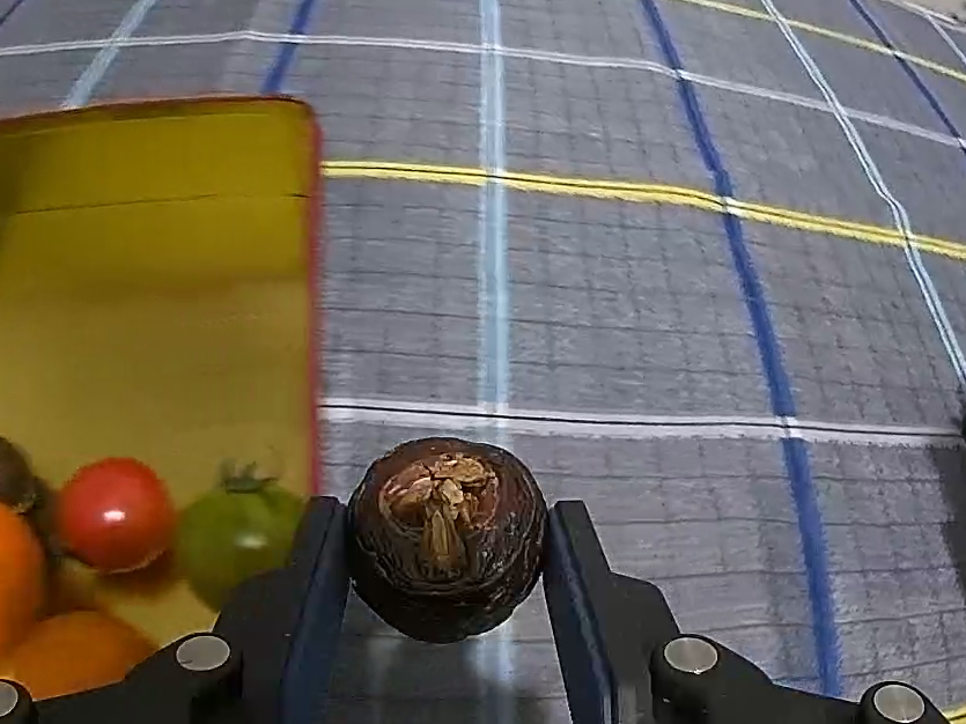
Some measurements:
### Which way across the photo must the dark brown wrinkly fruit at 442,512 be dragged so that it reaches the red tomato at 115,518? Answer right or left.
left

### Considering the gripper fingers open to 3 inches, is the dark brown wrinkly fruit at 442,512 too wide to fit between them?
no

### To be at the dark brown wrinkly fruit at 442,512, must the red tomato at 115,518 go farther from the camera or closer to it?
closer

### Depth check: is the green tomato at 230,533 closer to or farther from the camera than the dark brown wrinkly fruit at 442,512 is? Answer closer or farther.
farther

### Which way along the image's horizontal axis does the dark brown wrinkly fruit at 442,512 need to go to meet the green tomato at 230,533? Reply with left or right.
left

